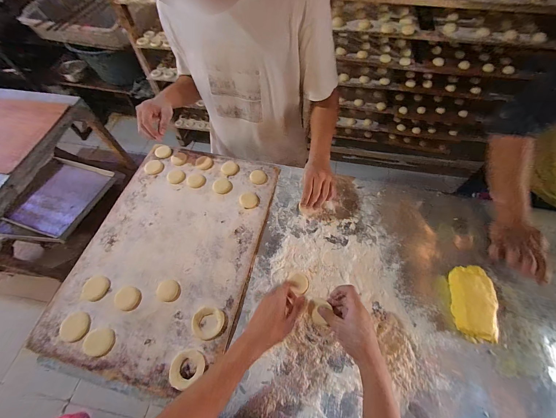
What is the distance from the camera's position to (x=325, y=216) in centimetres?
67.1

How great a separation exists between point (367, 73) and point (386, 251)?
3.634 feet

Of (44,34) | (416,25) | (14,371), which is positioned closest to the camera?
(416,25)

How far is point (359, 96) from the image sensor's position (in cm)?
142.6

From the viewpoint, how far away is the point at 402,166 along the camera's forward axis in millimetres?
1804

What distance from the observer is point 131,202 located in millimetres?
684

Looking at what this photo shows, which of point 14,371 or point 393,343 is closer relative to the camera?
point 393,343

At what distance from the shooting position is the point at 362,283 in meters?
0.568

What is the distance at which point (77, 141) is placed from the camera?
6.854 feet

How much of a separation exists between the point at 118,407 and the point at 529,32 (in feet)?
8.530

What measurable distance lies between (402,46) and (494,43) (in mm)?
378

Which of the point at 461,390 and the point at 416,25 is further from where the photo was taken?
the point at 416,25

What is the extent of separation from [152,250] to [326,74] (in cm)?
64.0

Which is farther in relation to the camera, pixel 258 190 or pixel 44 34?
pixel 44 34

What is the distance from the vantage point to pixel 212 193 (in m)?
0.707

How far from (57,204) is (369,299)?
6.215ft

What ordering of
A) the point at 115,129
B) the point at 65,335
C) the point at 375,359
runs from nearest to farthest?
the point at 375,359
the point at 65,335
the point at 115,129

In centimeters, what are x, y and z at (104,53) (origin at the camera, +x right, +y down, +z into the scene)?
(-108.2, -96.9, 150.6)

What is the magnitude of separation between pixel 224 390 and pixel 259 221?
1.243 feet

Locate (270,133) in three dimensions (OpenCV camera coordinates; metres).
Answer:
(-0.023, -0.235, 0.754)

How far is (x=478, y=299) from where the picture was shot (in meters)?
0.511

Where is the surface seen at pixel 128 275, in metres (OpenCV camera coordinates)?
(-0.362, 0.160, 0.585)

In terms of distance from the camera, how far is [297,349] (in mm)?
515
